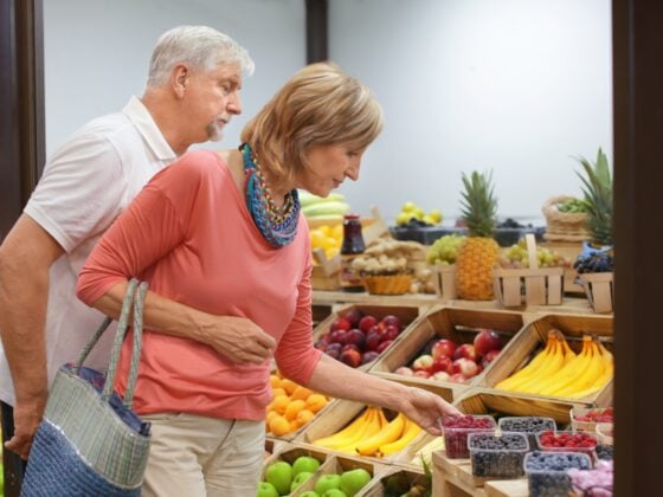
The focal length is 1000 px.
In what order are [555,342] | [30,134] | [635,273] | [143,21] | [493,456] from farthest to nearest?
1. [143,21]
2. [555,342]
3. [30,134]
4. [493,456]
5. [635,273]

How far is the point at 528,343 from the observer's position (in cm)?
370

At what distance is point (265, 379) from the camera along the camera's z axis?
6.61 ft

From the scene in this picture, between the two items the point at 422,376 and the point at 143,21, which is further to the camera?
the point at 143,21

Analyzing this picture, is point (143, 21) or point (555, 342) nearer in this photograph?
point (555, 342)

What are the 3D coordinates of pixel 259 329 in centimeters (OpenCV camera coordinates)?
(-14, 15, 188)

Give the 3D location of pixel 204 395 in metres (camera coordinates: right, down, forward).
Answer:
(-0.24, 0.28, 1.89)

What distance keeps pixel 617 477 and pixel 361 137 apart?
3.32 ft

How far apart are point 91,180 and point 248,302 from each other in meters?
0.51

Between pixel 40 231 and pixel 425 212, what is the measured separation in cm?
501

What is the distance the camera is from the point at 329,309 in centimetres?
468

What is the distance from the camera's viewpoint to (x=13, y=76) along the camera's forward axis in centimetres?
278

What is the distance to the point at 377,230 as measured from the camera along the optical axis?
5.05 m

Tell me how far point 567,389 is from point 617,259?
2.30 m

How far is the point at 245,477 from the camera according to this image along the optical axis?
6.60 feet

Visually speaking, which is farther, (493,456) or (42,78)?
(42,78)

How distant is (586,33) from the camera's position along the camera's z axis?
236 inches

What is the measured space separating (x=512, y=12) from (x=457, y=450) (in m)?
4.61

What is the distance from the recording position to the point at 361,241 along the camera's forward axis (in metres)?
4.67

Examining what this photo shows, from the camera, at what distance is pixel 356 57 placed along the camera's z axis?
290 inches

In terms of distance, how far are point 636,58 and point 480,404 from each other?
8.15ft

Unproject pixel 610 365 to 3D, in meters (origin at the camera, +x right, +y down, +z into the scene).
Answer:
(0.95, 0.40, 3.42)

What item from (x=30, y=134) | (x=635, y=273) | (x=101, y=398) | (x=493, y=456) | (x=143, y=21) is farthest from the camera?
(x=143, y=21)
